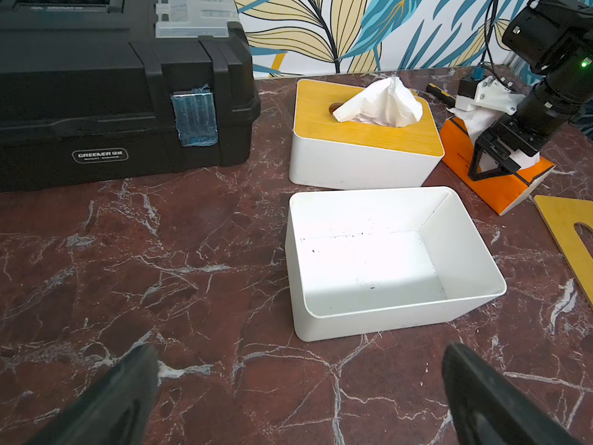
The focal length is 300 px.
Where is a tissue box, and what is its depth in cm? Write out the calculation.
Pixel: (351, 155)
Endpoints: (293, 131), (441, 146)
Size in pixels = sqrt((441 - 293)^2 + (146 - 131)^2) = 149 px
Real size ≈ 20.9 cm
Depth = focal length * real size / size in pixels = 300 * 20.9 / 149 = 42.1 cm
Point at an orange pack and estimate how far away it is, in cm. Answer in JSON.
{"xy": [505, 191], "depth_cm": 46.5}
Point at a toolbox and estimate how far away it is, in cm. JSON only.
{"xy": [43, 81], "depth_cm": 29.6}
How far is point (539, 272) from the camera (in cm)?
43.2
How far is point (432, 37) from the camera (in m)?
0.718
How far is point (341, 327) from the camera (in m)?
0.309
